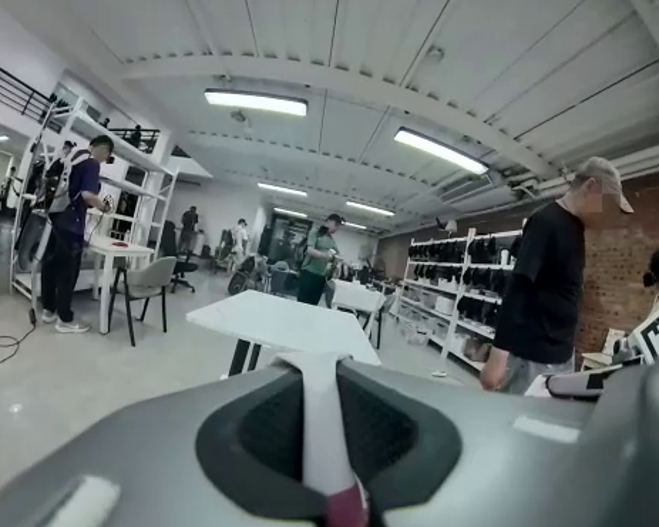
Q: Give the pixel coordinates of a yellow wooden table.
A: I can't answer that: there isn't a yellow wooden table in the photo.
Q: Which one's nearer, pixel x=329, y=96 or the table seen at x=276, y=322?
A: the table seen at x=276, y=322
